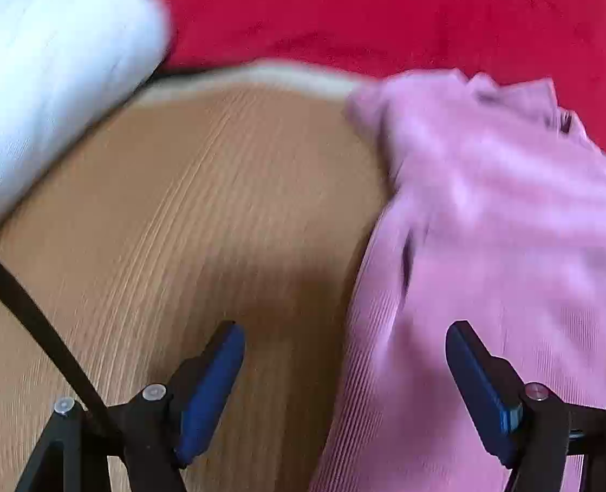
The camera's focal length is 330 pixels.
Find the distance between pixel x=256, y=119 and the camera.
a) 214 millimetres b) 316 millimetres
b) 316 millimetres
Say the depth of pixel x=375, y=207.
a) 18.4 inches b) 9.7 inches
b) 9.7 inches
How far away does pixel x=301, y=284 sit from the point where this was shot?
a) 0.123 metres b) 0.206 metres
b) 0.206 metres
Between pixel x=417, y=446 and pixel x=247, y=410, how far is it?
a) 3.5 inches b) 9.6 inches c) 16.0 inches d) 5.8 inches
a) 3.5 inches
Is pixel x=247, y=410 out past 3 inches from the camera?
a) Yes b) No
a) Yes
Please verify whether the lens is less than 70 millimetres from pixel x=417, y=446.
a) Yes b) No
b) No
